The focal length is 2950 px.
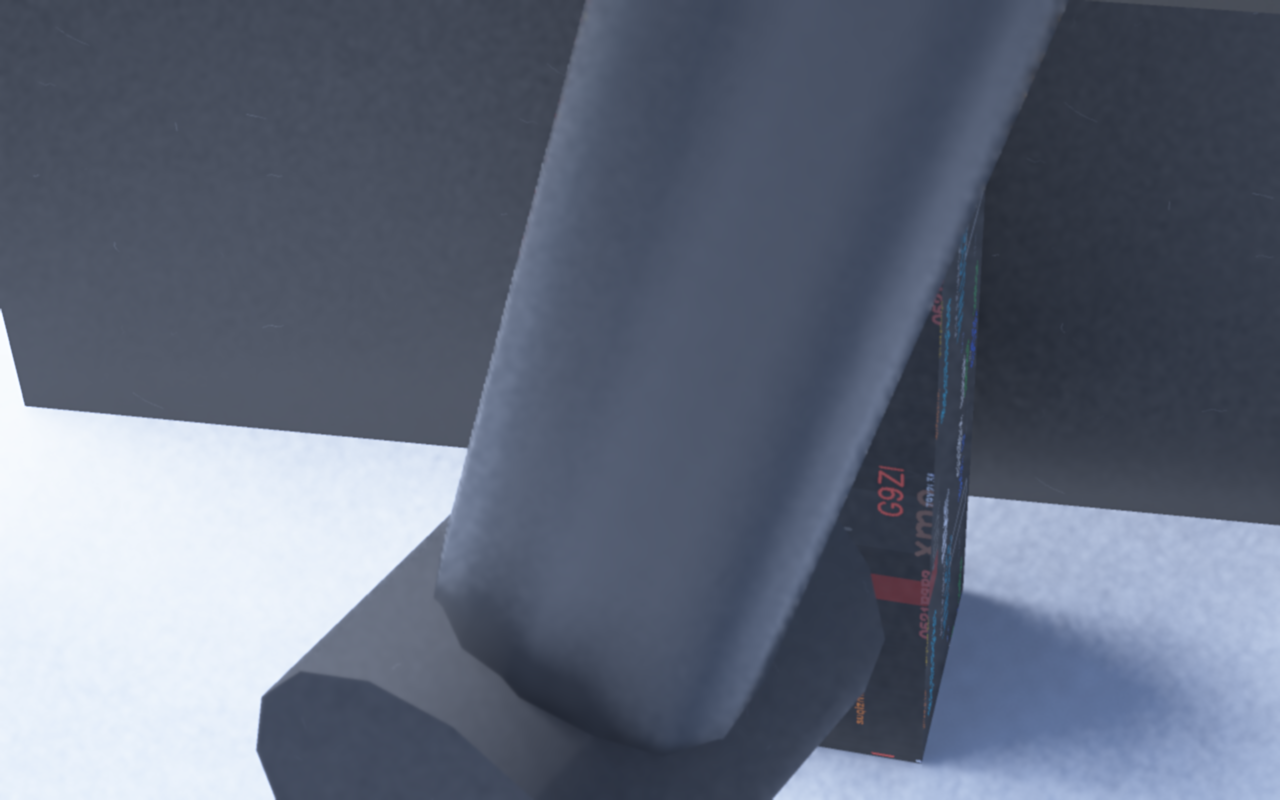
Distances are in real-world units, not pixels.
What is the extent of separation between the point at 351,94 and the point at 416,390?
104mm

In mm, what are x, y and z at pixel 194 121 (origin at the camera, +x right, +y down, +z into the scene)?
(-117, -73, 777)

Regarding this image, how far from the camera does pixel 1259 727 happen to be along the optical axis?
2.485 feet

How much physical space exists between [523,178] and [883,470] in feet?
0.47

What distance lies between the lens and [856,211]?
0.37 meters

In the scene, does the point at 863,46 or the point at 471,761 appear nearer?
the point at 863,46

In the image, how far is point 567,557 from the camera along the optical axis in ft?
1.45

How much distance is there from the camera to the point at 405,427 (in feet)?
2.76

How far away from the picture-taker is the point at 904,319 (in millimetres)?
402

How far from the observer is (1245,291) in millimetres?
755

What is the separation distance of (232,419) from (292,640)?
0.287 feet

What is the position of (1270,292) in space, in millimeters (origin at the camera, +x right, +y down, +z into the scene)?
(161, -27, 754)

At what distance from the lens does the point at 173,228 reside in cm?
80.4

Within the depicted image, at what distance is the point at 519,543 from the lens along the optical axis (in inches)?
17.67

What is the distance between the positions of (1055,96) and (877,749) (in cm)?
17.1

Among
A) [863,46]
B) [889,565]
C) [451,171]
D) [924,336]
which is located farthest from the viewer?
[451,171]

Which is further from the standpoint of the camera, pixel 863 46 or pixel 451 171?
pixel 451 171

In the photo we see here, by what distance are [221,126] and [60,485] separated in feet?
0.42

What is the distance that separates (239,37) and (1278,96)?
0.855ft

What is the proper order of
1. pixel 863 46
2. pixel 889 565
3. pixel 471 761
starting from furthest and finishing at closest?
pixel 889 565 → pixel 471 761 → pixel 863 46

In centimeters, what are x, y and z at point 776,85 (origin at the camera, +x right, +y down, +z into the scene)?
(1.6, -3.8, 35.6)

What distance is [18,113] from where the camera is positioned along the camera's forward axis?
785mm
